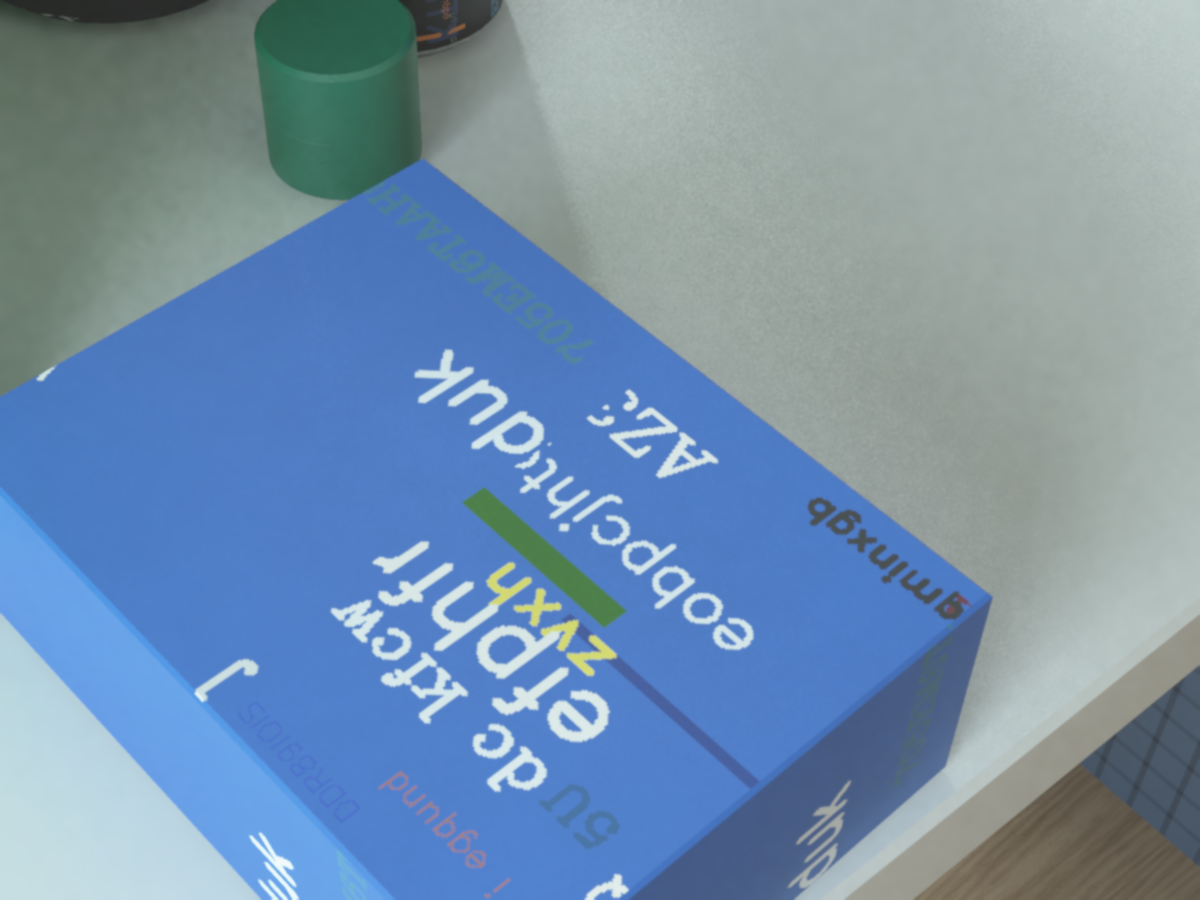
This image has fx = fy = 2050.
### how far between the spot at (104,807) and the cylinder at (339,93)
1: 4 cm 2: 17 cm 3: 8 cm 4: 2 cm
2

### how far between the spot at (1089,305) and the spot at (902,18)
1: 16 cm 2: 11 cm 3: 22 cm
2

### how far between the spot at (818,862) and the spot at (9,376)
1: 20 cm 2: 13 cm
1

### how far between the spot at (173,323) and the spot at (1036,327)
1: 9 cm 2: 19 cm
2

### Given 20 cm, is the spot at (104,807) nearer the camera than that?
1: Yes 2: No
2

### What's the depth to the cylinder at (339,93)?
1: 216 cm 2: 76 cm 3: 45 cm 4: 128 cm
3

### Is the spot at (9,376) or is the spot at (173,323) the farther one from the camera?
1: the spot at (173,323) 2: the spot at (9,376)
2

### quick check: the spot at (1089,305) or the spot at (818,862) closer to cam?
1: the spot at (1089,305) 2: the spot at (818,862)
2

